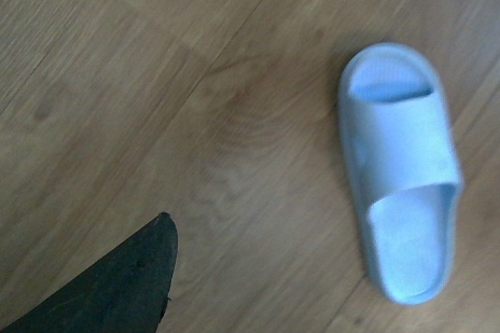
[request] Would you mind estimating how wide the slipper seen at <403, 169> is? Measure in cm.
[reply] 9.0 cm
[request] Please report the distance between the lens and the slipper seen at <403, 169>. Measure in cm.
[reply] 33.6 cm
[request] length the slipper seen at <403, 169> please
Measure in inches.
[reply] 9.2 in
